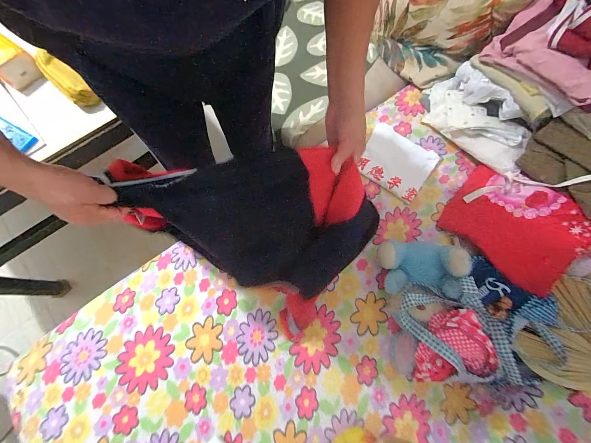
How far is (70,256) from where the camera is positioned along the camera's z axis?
1.18m

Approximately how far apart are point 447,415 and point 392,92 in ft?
3.14

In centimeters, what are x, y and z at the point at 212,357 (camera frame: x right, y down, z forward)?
(-20.0, 32.9, 61.4)

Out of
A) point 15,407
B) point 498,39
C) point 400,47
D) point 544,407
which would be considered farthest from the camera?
point 400,47

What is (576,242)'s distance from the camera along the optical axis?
65.5 centimetres

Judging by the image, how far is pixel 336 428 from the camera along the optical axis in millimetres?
567

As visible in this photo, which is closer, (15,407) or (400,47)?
(15,407)

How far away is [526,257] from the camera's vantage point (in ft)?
2.21

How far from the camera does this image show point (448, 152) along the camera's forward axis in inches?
31.76

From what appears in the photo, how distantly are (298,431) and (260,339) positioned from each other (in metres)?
0.21

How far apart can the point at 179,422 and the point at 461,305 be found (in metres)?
0.69

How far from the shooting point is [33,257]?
1.09 m

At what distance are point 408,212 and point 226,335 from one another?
1.963 feet

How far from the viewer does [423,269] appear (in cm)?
61.0

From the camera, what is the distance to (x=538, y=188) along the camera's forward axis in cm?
69.2

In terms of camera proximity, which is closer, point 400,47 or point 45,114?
point 45,114

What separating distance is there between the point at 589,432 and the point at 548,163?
597 mm

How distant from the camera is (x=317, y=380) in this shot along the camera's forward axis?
23.52 inches

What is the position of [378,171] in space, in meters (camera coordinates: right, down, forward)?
(0.251, -0.152, 0.766)

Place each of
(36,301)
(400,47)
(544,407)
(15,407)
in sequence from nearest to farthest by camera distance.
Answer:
(544,407), (15,407), (400,47), (36,301)

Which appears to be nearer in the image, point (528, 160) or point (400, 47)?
point (528, 160)

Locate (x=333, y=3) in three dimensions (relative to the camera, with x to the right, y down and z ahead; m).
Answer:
(0.049, -0.282, 0.329)

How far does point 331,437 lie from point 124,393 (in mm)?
484
